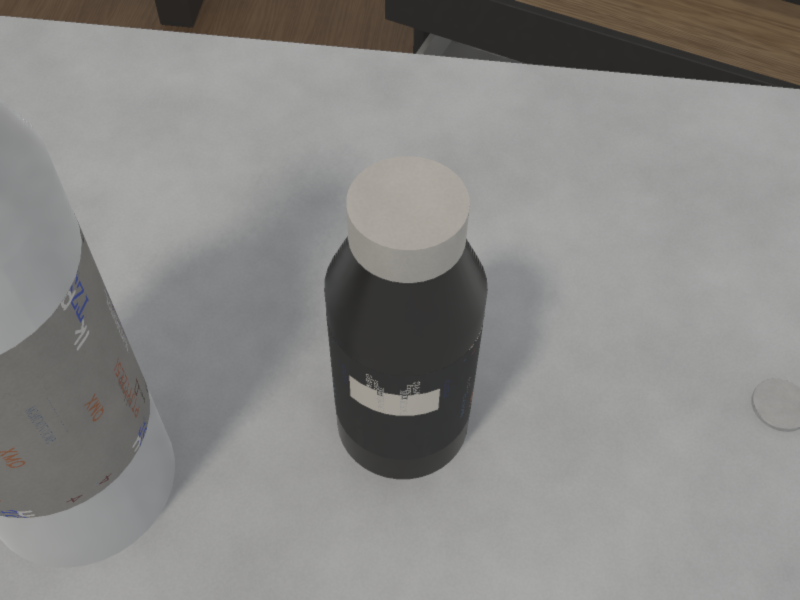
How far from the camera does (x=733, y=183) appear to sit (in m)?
0.383

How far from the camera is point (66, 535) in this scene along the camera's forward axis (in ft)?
0.888

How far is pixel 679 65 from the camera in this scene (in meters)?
0.974

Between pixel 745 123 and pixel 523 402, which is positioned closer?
pixel 523 402

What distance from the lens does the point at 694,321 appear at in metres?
0.344

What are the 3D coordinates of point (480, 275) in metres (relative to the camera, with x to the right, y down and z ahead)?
(0.021, -0.007, 0.251)

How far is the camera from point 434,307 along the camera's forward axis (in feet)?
0.780

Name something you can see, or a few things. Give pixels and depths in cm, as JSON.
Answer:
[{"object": "bottle", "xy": [405, 318], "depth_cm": 23.8}]

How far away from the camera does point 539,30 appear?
101.8 cm

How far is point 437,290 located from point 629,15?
3.181 ft

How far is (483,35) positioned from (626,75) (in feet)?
2.187

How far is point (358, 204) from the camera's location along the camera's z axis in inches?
8.96

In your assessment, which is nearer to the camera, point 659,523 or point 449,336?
point 449,336

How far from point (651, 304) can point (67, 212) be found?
219 mm

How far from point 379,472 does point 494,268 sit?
9.5cm

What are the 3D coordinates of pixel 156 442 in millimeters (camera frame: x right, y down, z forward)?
(-73, 43, 284)

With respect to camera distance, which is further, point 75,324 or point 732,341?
point 732,341

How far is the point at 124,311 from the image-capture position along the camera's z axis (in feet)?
1.131
